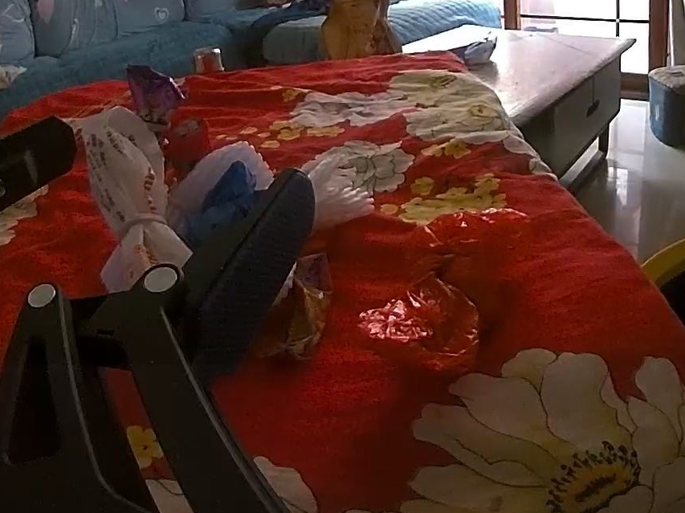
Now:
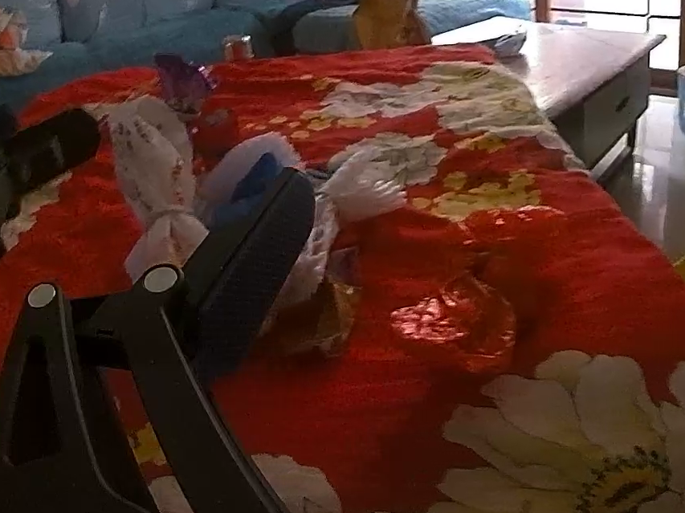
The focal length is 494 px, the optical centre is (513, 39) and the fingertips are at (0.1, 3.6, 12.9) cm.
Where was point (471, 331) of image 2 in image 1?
[436, 331]
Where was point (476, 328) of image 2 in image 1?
[441, 328]
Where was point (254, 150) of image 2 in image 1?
[224, 159]
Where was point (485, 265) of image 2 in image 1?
[449, 267]
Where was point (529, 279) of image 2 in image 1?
[494, 280]
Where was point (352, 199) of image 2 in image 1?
[320, 206]
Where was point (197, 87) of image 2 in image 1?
[168, 99]
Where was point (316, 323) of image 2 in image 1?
[288, 327]
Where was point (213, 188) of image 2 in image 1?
[184, 197]
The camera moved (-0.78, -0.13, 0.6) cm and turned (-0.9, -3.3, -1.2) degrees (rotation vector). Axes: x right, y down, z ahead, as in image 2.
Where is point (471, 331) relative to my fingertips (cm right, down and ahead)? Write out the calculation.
Same point in image 1: (436, 331)
Lens distortion: too large to triangulate
Estimated depth ≈ 18.7 cm
Right of the camera ≈ -1.8 cm
Down from the camera ≈ 12.7 cm
Offset = (right, down, depth) - fingertips = (-1.8, 12.7, 18.7) - (0.1, 3.6, 12.9) = (-1.9, 9.1, 5.8) cm
Between the fingers? no
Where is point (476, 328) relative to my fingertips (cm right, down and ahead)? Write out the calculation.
Same point in image 1: (441, 328)
Lens distortion: too large to triangulate
Estimated depth ≈ 19.0 cm
Right of the camera ≈ -1.6 cm
Down from the camera ≈ 12.7 cm
Offset = (right, down, depth) - fingertips = (-1.6, 12.7, 19.0) - (0.1, 3.6, 12.9) = (-1.7, 9.1, 6.1) cm
Between the fingers? no
